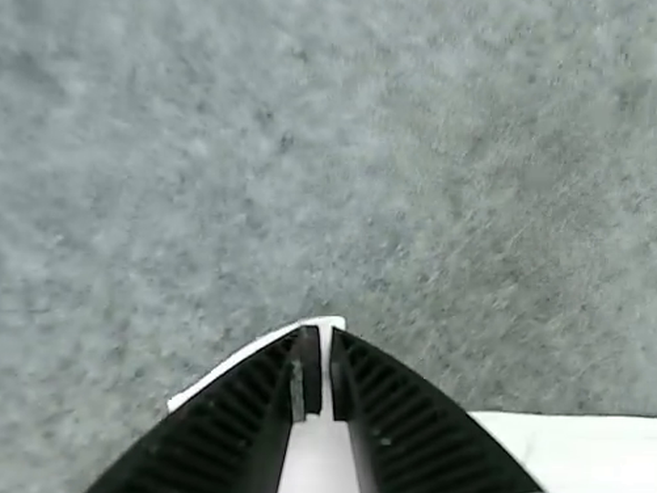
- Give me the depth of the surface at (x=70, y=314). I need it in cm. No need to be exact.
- 15 cm or so.
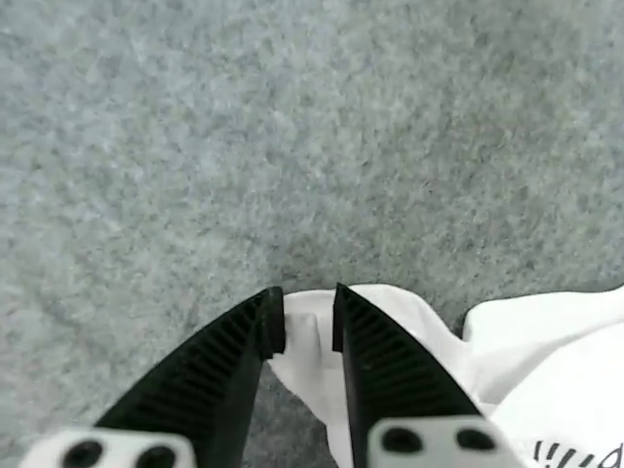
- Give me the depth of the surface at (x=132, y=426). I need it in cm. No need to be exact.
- 8 cm or so.
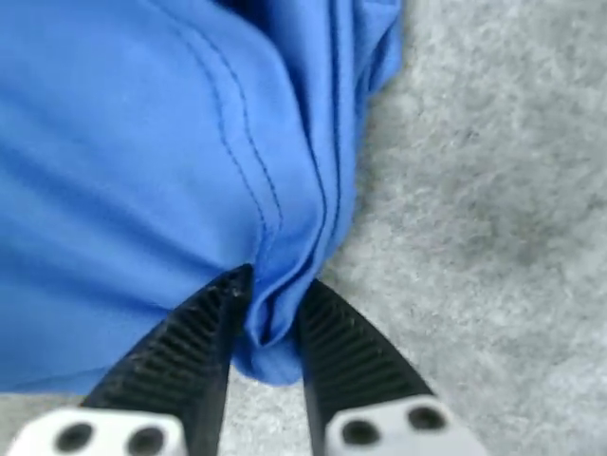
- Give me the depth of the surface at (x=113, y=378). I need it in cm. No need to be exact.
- 9 cm or so.
